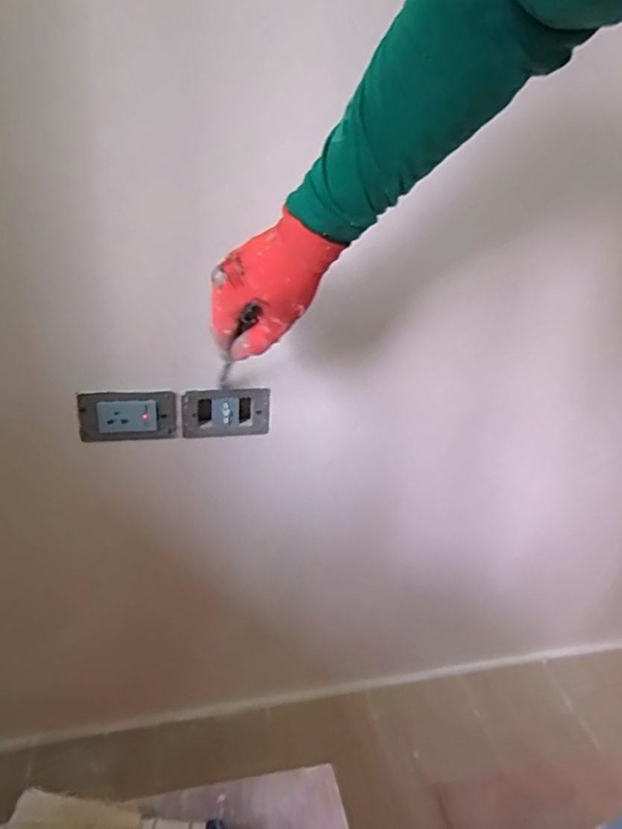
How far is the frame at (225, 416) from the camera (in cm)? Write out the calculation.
Edges: (181, 415), (269, 411)
Physical size ≈ 11.8 cm
Apparent size = √((269 - 181)² + (415 - 411)²) = 88 px
Focal length ≈ 570 px
Depth = focal length × physical size / apparent size = 570 × 11.8 / 88 = 76.4 cm
